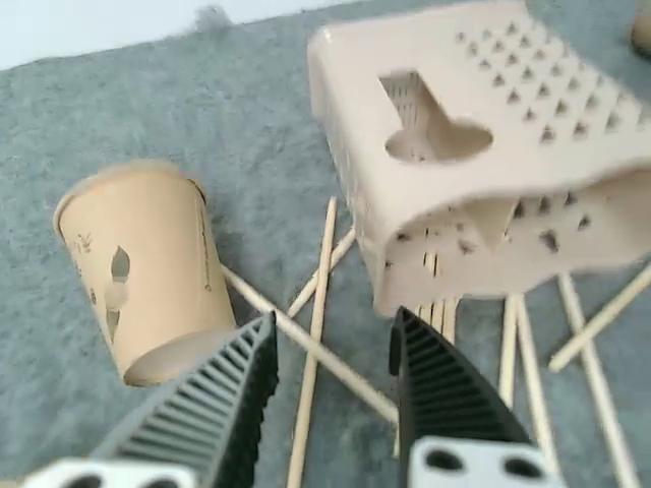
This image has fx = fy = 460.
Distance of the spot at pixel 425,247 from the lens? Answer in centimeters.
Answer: 22.9 centimeters
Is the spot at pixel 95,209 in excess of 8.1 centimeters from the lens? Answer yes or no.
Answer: yes
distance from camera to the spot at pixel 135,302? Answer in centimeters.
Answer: 18.1 centimeters
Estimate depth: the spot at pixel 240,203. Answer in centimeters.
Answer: 26.8 centimeters
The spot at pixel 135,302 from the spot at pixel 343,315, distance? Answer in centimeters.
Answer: 9.1 centimeters
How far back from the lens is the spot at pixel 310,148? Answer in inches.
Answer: 11.3 inches
